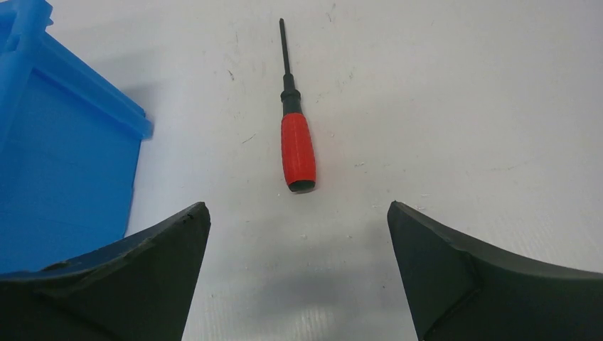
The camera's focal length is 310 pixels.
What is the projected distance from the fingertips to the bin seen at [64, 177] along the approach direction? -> 3.7cm more.
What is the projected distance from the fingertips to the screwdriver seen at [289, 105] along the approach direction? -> 11.0cm more.
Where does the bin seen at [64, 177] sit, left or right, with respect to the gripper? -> Left, judging by the image.
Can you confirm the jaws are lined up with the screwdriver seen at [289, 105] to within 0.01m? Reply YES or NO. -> NO
